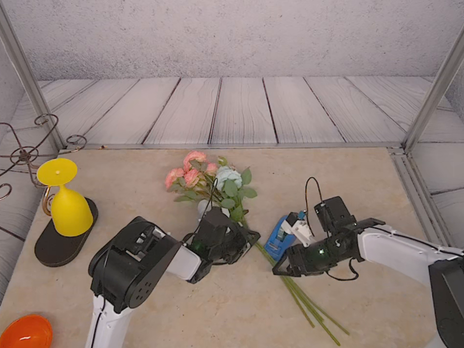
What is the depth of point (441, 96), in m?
1.092
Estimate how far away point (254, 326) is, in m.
0.859
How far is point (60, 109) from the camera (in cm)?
116.2
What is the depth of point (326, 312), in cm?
87.7
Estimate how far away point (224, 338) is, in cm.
84.3
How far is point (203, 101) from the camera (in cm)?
114.1
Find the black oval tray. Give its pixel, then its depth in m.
(42, 241), 0.992 m
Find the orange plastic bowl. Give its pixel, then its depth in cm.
(26, 341), 81.5 cm
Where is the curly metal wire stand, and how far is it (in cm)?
(28, 155), 78.3 cm
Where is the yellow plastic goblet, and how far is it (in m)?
(71, 215), 0.781 m
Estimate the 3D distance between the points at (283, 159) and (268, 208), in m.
0.209
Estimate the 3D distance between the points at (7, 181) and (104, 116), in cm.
50.8
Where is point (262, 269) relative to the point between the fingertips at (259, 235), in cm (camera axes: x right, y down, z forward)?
0.3, 7.9, -4.7
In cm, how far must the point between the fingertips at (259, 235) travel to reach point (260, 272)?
9.8
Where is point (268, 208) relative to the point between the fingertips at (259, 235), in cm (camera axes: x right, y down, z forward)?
3.7, -6.5, 8.6
